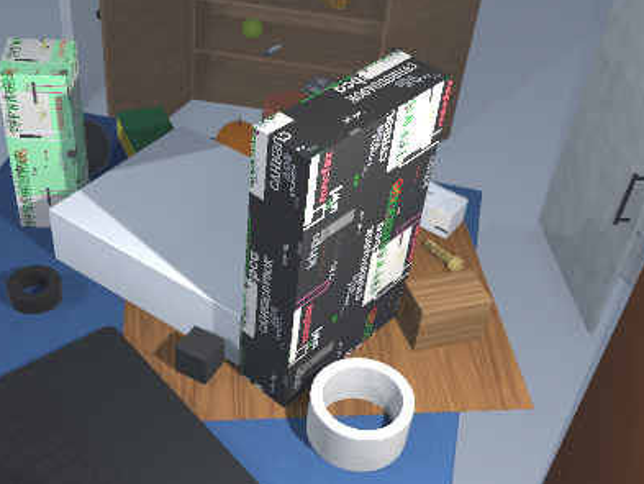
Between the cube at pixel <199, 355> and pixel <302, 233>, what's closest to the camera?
Pixel <302, 233>.
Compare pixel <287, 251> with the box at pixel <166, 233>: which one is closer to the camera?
Pixel <287, 251>.
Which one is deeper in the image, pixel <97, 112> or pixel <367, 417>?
Pixel <97, 112>.
